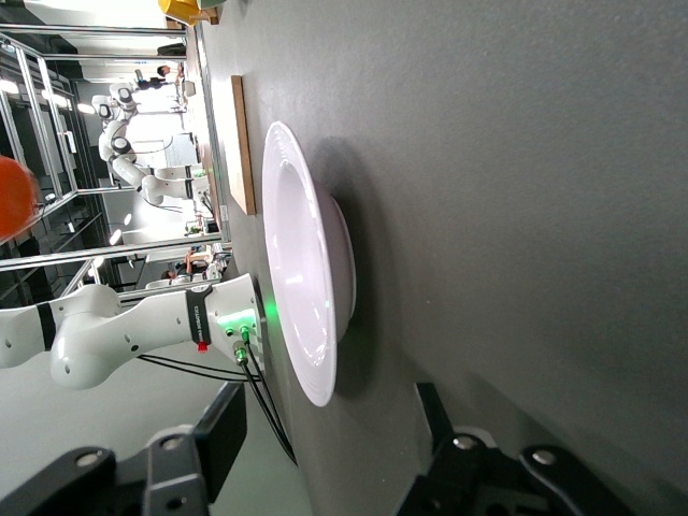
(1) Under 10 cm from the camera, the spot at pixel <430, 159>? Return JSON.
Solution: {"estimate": false}
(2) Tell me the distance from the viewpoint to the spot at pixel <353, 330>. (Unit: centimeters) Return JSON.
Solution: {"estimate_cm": 31.4}
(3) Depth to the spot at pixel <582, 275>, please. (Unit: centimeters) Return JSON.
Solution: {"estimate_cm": 11.6}
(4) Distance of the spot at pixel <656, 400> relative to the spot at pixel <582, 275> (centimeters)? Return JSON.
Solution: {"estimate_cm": 3.5}
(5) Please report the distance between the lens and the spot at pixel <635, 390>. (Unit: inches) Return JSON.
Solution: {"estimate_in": 4.1}
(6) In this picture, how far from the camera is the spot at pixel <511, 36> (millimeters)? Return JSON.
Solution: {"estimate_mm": 127}
